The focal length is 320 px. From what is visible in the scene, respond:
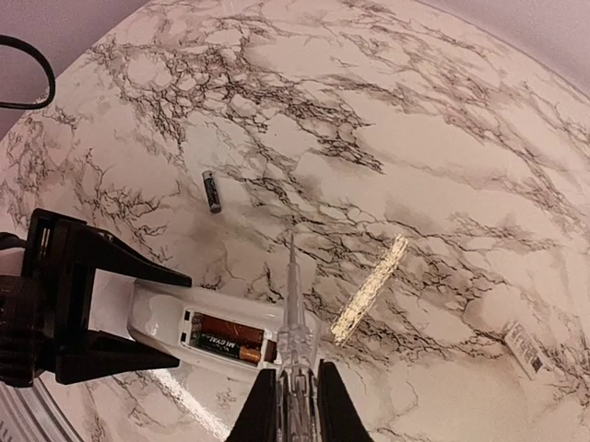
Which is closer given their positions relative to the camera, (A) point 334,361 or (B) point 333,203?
(A) point 334,361

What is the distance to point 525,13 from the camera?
305 millimetres

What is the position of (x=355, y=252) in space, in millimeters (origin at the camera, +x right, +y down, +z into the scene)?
(55, 28, 255)

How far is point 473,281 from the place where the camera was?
9.18 inches

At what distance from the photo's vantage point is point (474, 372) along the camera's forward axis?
0.20 meters

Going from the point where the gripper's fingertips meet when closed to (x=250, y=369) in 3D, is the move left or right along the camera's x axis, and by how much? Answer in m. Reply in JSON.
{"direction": "left", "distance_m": 0.023}

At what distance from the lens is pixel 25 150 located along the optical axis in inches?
14.26

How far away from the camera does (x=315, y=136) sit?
0.30 meters

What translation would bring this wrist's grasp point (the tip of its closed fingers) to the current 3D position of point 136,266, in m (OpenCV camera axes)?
(-0.089, -0.024, 0.073)

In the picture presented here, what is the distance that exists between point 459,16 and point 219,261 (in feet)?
1.60

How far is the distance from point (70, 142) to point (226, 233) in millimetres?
274

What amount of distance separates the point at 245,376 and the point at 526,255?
10.20 inches

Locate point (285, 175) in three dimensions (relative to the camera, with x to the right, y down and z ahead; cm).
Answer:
(-0.2, -4.0, 29.0)

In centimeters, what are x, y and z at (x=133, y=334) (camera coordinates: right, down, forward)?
(-10.4, 7.8, 18.8)

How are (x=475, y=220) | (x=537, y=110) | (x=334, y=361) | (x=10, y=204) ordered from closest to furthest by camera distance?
(x=334, y=361) → (x=475, y=220) → (x=537, y=110) → (x=10, y=204)

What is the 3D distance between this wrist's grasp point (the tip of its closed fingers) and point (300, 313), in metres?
0.02

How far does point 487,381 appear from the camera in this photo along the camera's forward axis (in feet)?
0.66

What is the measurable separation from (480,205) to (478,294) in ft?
0.27

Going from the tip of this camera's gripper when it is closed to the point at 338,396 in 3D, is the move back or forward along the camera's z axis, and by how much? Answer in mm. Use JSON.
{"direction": "back", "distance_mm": 22}

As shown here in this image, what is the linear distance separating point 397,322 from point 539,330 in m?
0.14

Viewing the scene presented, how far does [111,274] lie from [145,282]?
110mm

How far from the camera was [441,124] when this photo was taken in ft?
0.97

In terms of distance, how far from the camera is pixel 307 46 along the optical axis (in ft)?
1.18

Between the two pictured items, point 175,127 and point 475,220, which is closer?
point 475,220

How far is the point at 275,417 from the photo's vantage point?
0.07m

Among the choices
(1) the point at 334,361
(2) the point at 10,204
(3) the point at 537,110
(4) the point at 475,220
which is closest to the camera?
(1) the point at 334,361
